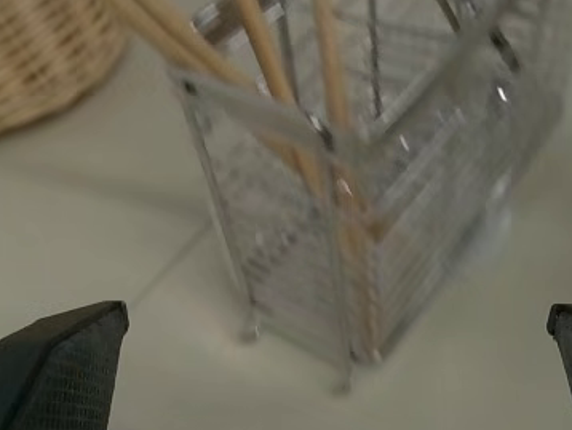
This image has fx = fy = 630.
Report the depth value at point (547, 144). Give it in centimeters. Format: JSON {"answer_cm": 35.1}
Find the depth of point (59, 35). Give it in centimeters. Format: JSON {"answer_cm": 41.2}
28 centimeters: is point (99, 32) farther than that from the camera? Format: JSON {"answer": true}
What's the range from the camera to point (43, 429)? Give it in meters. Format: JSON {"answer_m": 0.067}
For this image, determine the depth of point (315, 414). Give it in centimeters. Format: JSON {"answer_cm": 25.8}
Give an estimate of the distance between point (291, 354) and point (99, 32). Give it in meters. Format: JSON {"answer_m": 0.274}
